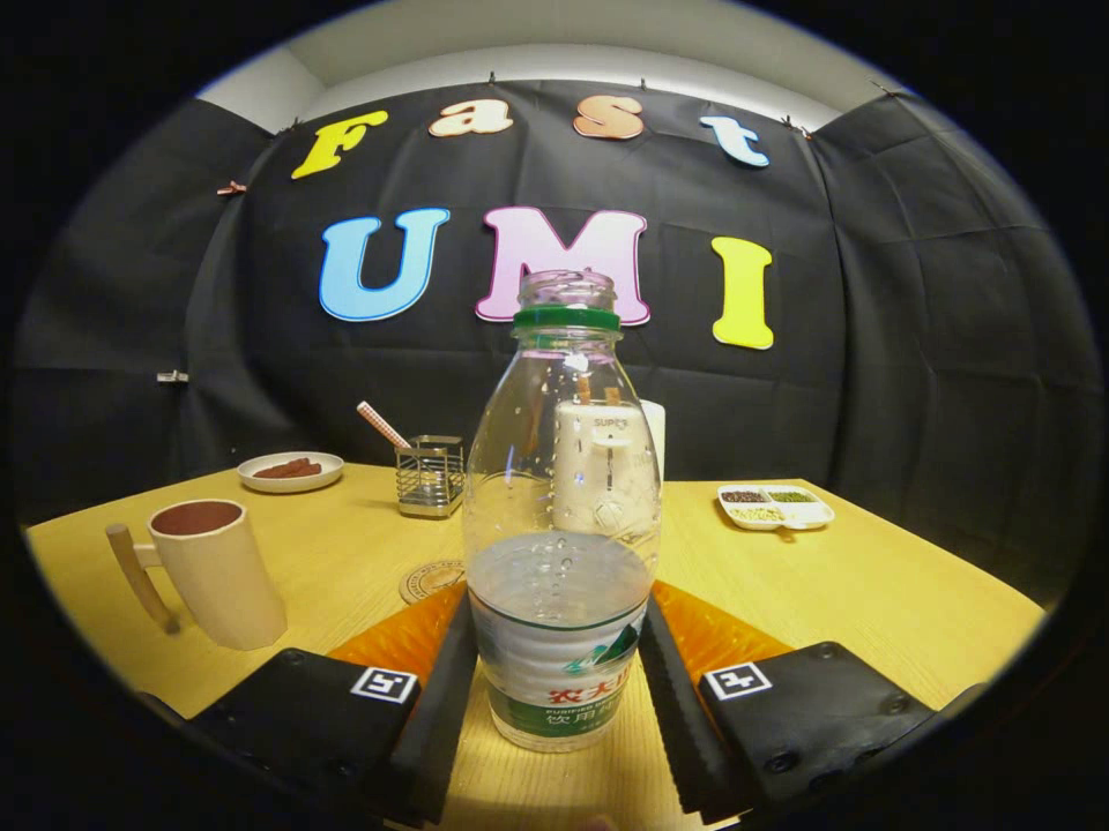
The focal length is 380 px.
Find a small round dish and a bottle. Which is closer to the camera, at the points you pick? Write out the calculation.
Small round dish: pixel (300, 483), depth: about 48.5 cm
Bottle: pixel (563, 509), depth: about 9.8 cm
Compare the depths: 9.8 < 48.5
Closer: bottle
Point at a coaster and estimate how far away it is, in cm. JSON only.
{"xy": [439, 573], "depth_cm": 30.0}
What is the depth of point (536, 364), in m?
0.10
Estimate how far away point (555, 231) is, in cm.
68.4
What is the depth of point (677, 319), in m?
0.70
